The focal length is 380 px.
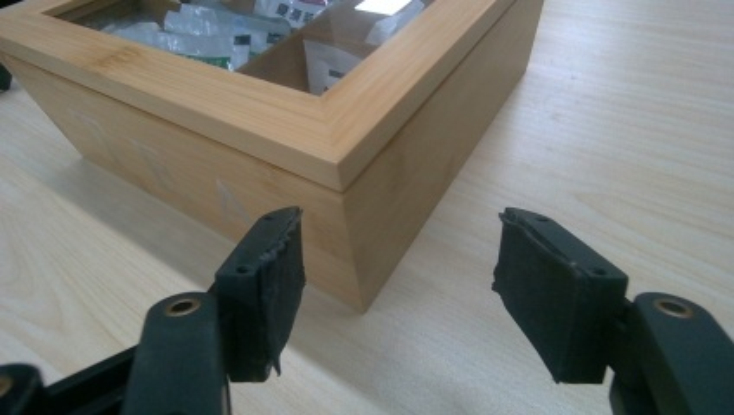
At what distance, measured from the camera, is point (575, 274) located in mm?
70

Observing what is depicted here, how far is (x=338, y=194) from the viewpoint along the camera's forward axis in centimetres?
11.0

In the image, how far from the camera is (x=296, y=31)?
6.86 inches

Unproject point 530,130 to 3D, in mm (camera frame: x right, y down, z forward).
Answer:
(103, -48, 235)

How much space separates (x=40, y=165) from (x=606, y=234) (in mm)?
343

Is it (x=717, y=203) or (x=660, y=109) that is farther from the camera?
(x=660, y=109)

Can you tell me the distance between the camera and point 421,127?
140 mm

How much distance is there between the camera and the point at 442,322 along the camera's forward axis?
0.159 m

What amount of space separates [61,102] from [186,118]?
0.117m

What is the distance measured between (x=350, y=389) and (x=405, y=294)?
4.6 centimetres

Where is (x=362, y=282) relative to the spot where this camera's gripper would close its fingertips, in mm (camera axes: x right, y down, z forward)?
(-10, 23, 36)

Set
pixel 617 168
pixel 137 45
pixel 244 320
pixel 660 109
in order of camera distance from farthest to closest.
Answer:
pixel 660 109
pixel 617 168
pixel 137 45
pixel 244 320

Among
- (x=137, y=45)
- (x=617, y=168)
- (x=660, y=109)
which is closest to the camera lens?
(x=137, y=45)

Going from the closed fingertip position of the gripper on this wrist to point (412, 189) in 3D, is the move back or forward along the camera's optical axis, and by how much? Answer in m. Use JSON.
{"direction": "forward", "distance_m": 0.046}

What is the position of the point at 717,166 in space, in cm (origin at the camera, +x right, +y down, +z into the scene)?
(19.3, -2.2, 20.6)

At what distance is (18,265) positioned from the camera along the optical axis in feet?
0.642

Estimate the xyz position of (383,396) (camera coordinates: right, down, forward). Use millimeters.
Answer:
(6, 72, 141)

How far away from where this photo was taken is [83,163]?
0.808 feet

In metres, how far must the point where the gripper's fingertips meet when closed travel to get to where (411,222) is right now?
0.060

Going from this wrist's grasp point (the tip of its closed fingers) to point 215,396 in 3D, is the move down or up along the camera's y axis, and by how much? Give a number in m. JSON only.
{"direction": "down", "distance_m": 0.017}

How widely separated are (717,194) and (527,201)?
3.80 inches

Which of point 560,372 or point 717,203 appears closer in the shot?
point 560,372

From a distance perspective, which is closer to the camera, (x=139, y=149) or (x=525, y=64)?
(x=139, y=149)

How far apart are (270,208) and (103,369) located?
0.087 m

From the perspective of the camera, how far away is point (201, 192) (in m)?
0.172

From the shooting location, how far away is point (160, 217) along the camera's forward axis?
0.210 meters

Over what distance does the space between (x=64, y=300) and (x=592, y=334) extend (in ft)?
0.715
